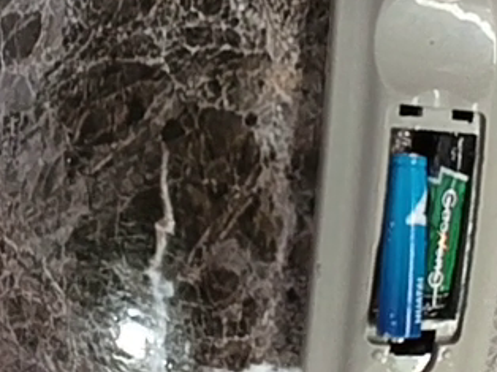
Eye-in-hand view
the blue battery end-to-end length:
4.2 cm.
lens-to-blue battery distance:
11.7 cm.
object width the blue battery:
1.0 cm.
